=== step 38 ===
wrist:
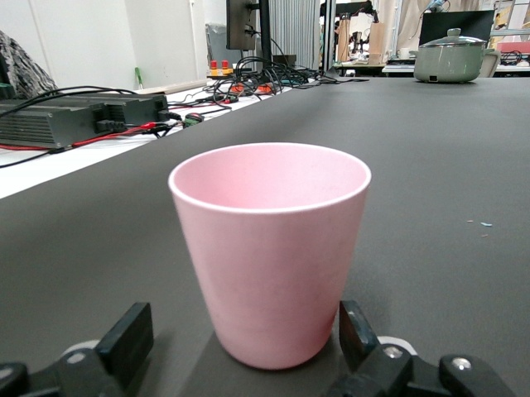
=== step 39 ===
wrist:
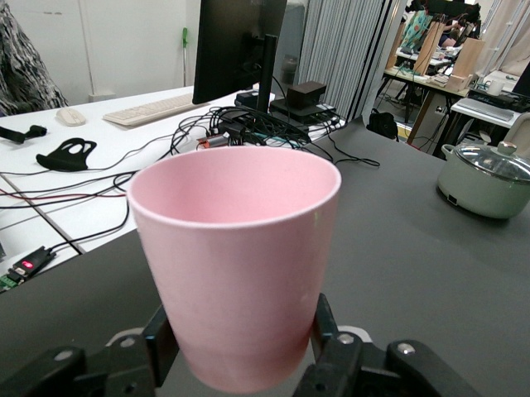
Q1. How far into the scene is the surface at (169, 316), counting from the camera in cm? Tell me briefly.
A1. Approximately 11.3 centimetres.

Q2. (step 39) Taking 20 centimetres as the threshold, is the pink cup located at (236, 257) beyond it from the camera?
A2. no

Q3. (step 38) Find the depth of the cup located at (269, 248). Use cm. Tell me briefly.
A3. About 9.8 centimetres.

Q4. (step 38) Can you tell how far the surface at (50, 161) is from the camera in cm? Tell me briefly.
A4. 45.4 centimetres, roughly.

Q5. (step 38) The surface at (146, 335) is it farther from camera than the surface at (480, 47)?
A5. no

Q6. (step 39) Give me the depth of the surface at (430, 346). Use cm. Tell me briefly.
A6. The surface at (430, 346) sits about 54.4 centimetres away.

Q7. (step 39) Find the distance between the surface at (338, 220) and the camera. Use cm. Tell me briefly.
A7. The depth is 79.8 centimetres.

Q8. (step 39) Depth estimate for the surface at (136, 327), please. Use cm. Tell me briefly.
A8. Its depth is about 49.1 centimetres.

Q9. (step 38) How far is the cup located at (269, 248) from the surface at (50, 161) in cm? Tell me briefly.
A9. Straight line: 47.8 centimetres.

